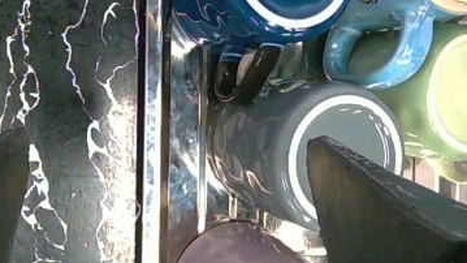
### A sideways reach starts at the green mug at (457,108) and ends at the dark grey mug at (258,138). Which image direction is that, right or left?
left

### Seen from the camera, which direction should I sweep my arm to get from the green mug at (457,108) over to the dark grey mug at (258,138): left or right?
left

